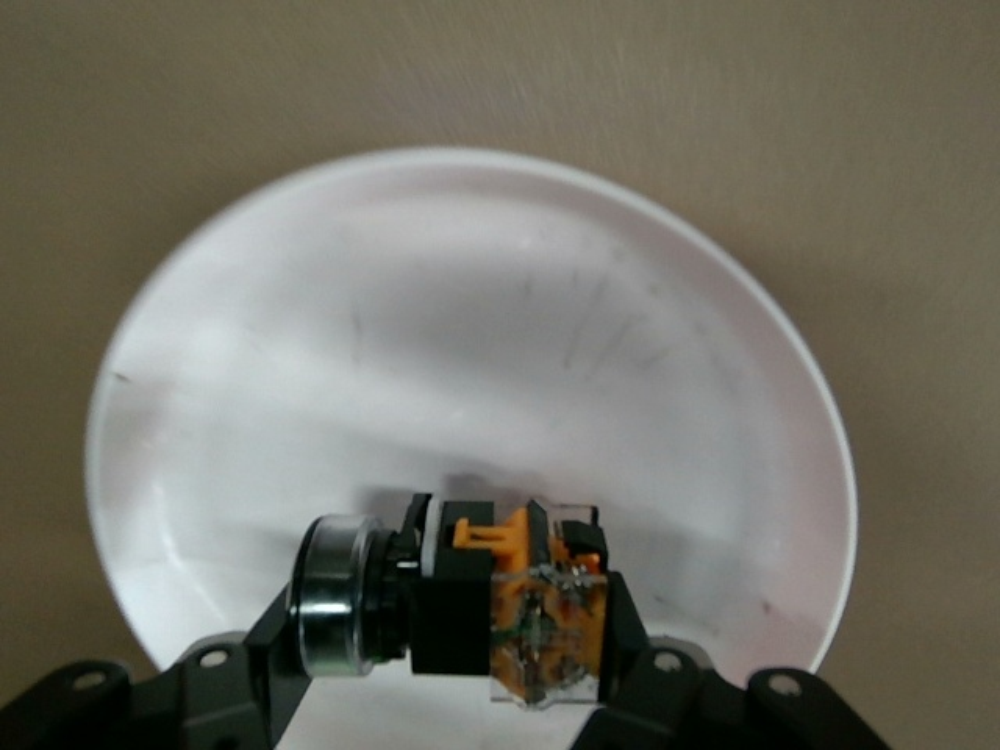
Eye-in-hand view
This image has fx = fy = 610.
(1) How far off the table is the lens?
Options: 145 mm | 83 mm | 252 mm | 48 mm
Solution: 145 mm
